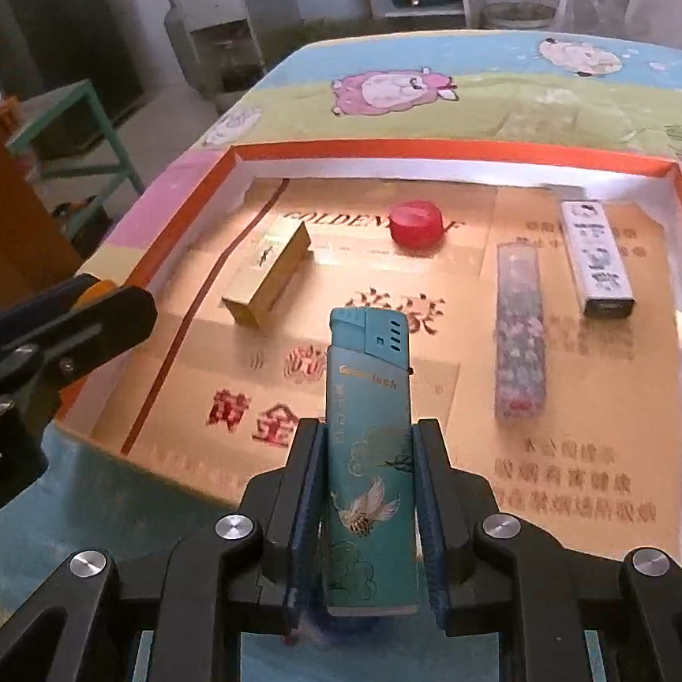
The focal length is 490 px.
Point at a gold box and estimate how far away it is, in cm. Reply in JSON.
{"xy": [264, 274], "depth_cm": 24.4}
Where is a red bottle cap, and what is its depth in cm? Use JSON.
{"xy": [414, 220], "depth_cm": 26.4}
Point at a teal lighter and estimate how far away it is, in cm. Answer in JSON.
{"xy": [370, 526], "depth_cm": 10.6}
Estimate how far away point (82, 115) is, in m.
2.122
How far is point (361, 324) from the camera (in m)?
0.136
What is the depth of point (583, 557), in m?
0.072
